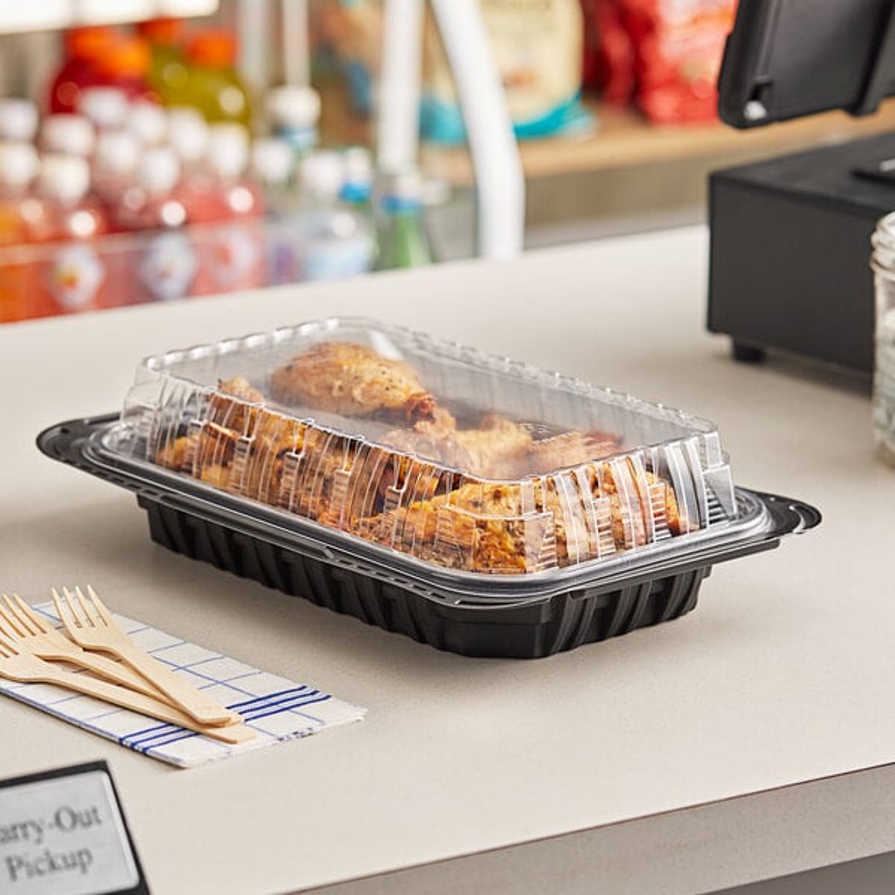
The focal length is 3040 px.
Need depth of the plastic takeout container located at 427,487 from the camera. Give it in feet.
5
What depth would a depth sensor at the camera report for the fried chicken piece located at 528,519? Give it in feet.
4
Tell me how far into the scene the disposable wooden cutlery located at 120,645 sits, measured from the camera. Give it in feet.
5
